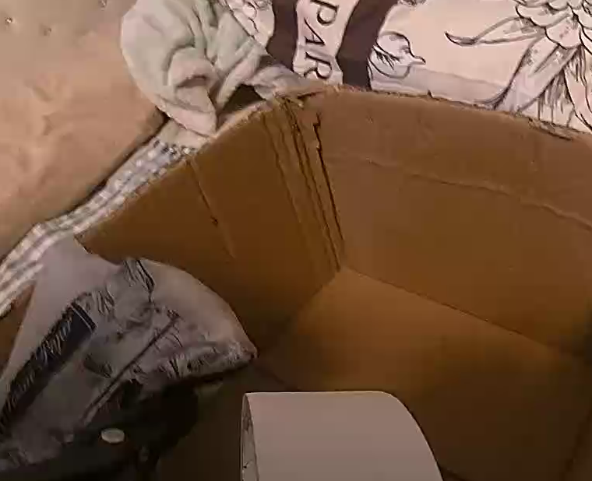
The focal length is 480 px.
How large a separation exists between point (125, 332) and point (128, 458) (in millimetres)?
61

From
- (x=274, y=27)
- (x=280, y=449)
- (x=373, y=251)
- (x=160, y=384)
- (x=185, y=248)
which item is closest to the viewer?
(x=280, y=449)

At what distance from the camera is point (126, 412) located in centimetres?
13.8

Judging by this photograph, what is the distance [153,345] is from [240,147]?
0.443 ft

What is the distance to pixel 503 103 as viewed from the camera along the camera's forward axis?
0.345 metres

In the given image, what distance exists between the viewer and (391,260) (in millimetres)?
316

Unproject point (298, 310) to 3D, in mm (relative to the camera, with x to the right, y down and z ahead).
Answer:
(2, 50, 338)

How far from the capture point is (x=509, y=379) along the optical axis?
252 millimetres

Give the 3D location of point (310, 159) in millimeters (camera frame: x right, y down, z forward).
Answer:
(8, -51, 300)

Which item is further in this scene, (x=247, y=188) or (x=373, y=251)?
(x=373, y=251)

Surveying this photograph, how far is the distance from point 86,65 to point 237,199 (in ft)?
1.676

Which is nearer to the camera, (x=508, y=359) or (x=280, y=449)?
(x=280, y=449)

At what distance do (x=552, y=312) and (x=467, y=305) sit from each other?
0.058 meters

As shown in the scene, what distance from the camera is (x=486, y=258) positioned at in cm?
25.6

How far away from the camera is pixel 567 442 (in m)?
0.213

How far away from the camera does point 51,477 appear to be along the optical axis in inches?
3.77

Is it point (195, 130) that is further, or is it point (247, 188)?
point (195, 130)

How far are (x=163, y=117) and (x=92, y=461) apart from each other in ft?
2.021

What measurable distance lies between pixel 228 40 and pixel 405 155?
42.3cm

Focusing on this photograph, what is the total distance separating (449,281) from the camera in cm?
28.9

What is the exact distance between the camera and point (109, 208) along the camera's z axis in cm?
53.4

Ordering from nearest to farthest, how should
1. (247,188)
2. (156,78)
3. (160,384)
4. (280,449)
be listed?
(280,449), (160,384), (247,188), (156,78)

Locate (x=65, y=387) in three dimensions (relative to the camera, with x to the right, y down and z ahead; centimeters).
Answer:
(-8.3, 4.8, 15.1)
